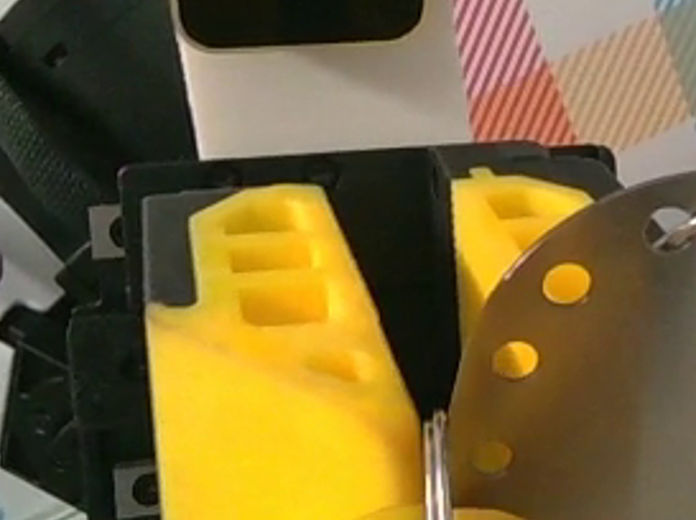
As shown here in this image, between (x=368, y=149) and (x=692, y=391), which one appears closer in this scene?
(x=692, y=391)

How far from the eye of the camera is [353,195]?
0.167 meters

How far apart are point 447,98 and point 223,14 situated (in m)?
0.042

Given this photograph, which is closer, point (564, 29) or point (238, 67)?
point (238, 67)

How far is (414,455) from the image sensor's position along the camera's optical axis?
0.099 meters

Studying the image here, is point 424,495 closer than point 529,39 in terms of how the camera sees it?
Yes

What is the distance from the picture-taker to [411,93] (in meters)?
0.175

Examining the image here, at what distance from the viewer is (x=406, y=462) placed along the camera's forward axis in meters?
0.098

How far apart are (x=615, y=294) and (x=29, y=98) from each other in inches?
6.29

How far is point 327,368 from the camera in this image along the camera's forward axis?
4.37 inches

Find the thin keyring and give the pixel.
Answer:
(434, 490)

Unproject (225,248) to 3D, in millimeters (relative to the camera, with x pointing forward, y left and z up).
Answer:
(134, 16, 2)

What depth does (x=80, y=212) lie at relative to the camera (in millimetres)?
240

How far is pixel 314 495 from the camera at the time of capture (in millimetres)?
102

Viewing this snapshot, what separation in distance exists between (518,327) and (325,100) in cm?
7.3

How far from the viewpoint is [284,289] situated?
0.125 metres

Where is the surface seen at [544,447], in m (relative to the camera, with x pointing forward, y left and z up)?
(0.118, -0.023, -0.022)

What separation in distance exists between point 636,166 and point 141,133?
0.583 meters
